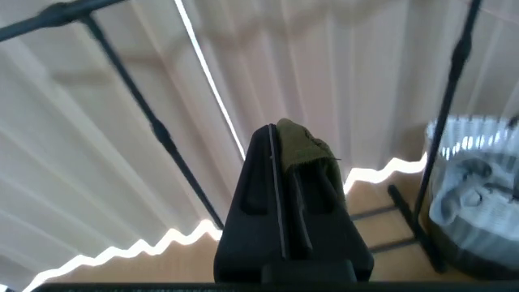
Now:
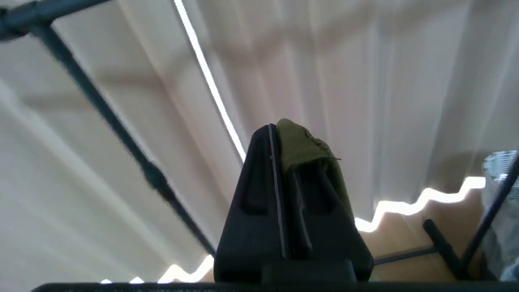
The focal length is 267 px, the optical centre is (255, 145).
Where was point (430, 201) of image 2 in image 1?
[395, 172]
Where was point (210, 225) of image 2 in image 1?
[207, 191]
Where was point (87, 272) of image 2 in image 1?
[96, 236]
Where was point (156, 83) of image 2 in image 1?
[158, 63]
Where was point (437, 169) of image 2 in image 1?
[400, 140]
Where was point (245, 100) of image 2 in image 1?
[231, 78]
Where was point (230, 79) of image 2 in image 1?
[219, 61]
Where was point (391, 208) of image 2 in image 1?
[360, 175]
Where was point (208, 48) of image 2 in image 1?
[201, 34]
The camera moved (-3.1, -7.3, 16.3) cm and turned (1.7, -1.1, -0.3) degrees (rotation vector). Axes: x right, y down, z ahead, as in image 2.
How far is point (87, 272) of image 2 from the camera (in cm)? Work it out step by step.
Same point in image 1: (96, 236)
Lens distortion: small
Without the rotation = (96, 236) rotated by (-1.7, 1.1, 0.3) degrees = (101, 243)
Disparity in y = 243 − 272 = -29 px
Pixels from centre = 243 − 145 = 98 px
Depth = (focal length × move down − pixels from centre × move ahead) ÷ disparity = (267 × (-7.3) − 98 × 16.3) ÷ (-29) = (-1949.1 − 1597.4) ÷ (-29) = -3546.5 ÷ (-29) = 122.3 cm
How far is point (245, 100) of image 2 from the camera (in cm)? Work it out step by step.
Same point in image 1: (231, 78)
Lens distortion: small
Without the rotation = (231, 78) rotated by (-1.7, 1.1, 0.3) degrees = (237, 86)
Disparity in y = 86 − 100 = -14 px
Pixels from centre = 86 − 145 = -59 px
Depth = (focal length × move down − pixels from centre × move ahead) ÷ disparity = (267 × (-7.3) − (-59) × 16.3) ÷ (-14) = (-1949.1 − (-961.7)) ÷ (-14) = -987.4 ÷ (-14) = 70.5 cm
